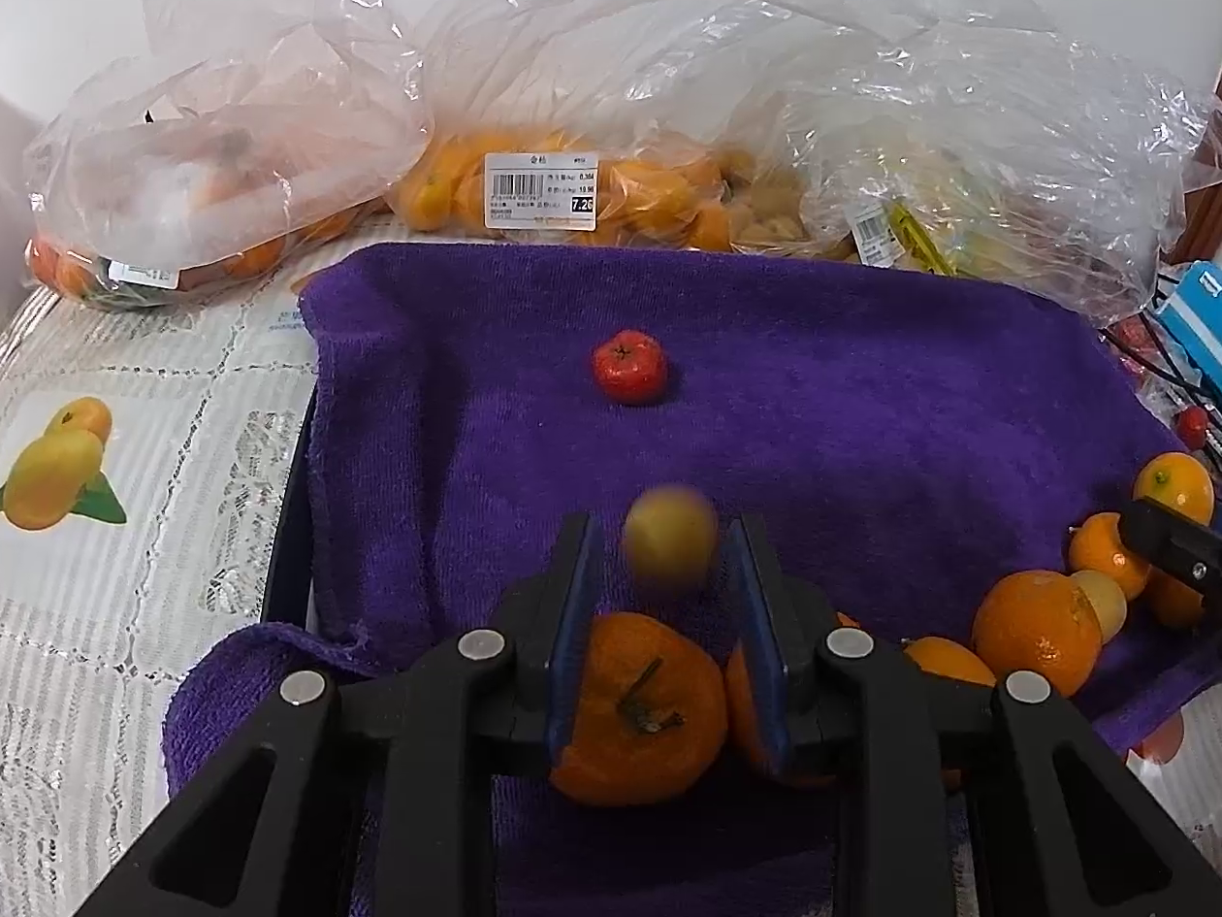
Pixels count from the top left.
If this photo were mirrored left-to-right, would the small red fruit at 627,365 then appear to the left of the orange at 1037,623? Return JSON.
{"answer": "no"}
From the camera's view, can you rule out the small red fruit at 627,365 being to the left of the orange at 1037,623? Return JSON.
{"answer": "no"}
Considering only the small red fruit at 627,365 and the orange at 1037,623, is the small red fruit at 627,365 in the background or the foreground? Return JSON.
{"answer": "the background"}
